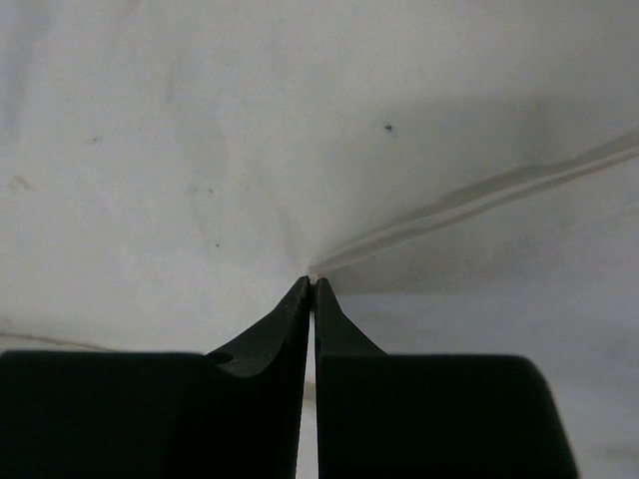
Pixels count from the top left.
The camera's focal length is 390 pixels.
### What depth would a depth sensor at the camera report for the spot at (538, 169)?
0.121 m

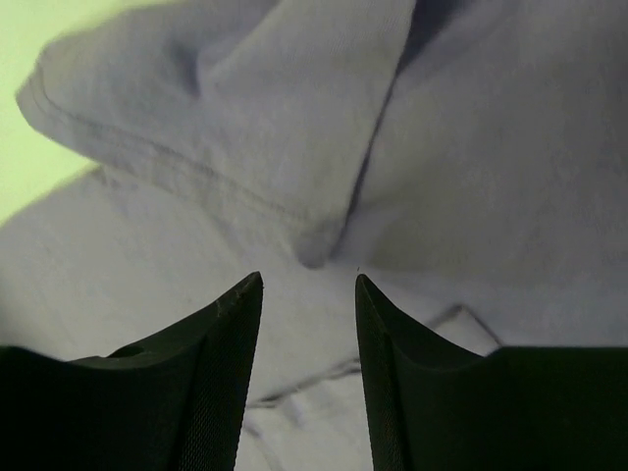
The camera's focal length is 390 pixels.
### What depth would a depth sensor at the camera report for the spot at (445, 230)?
0.134 m

